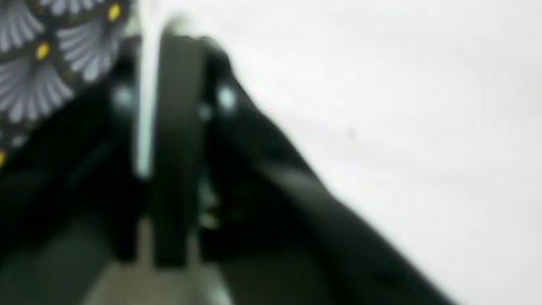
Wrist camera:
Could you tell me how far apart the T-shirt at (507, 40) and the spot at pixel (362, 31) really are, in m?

0.045 m.

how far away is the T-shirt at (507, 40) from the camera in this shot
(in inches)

7.5 in.

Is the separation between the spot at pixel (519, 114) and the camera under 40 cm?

Yes.

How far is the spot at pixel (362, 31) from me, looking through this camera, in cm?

18.6 cm.

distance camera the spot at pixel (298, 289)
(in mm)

75 mm.

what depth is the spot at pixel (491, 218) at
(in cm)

17.8 cm.

